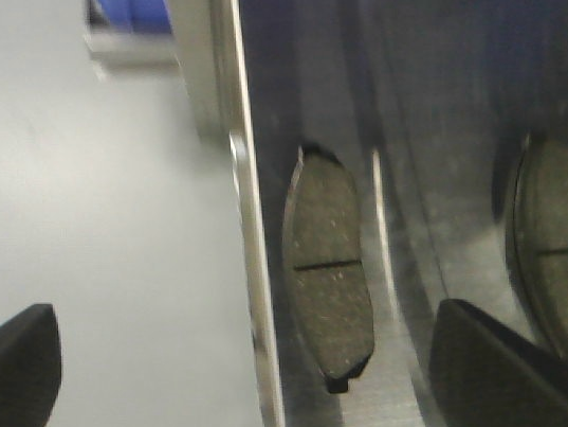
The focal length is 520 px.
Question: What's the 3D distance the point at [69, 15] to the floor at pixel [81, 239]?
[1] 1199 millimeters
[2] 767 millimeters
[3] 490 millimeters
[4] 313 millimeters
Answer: [3] 490 millimeters

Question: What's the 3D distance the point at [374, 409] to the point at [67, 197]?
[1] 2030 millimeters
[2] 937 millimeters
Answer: [2] 937 millimeters

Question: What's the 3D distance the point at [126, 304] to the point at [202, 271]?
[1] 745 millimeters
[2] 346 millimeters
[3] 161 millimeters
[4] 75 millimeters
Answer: [3] 161 millimeters

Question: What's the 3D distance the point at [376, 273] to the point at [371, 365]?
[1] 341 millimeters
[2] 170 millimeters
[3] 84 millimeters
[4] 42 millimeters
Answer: [4] 42 millimeters

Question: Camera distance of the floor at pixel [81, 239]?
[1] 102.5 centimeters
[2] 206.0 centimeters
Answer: [1] 102.5 centimeters

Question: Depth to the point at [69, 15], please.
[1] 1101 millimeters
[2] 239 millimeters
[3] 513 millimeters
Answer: [1] 1101 millimeters

